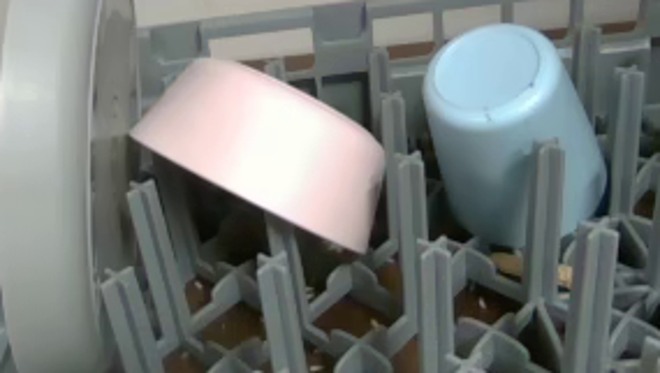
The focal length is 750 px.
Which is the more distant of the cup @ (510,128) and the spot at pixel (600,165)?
The spot at pixel (600,165).
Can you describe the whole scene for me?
A pink bowl and a light blue cup rest upside down among the upright pegs of a grey plastic rack. The bowl is tilted to one side, and small bits of debris are visible on the brown surface beneath the rack. A pale, rounded object fills the left edge of the view.
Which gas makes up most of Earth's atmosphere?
Nitrogen
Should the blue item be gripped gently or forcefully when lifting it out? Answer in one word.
Gently
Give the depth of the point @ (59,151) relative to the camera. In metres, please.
Roughly 0.228 m.
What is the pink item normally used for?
Holding food
